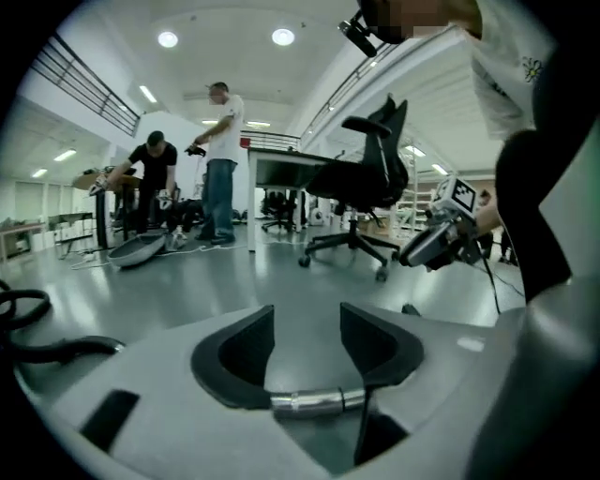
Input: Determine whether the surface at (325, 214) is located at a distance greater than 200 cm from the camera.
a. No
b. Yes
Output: b
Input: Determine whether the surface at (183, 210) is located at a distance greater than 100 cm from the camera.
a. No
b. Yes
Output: b
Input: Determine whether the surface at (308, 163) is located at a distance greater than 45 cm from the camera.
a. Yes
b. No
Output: a
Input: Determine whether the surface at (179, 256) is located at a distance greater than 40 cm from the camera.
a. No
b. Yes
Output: b
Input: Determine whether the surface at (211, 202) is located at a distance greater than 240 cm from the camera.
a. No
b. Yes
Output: a
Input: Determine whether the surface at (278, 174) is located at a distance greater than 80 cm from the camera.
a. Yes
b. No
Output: a
